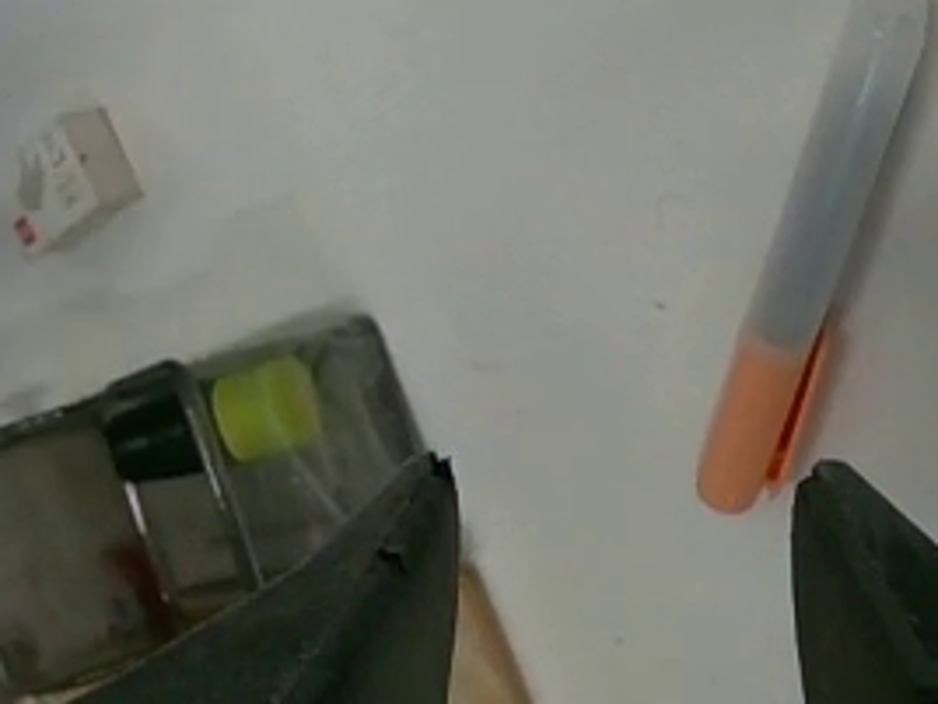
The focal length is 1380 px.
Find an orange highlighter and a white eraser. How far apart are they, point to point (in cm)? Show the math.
Orange highlighter: pixel (771, 387), depth ≈ 28.3 cm
White eraser: pixel (78, 180), depth ≈ 41.5 cm
Offset in the image plane ≈ 20.4 cm
Depth offset = 41.5 − 28.3 = 13.2 cm
Distance = √(offset in the image plane² + depth offset²) = √(20.4² + 13.2²) = 24.3 cm
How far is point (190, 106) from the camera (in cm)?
39.7
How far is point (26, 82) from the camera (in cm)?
44.4
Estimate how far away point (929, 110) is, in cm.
26.2
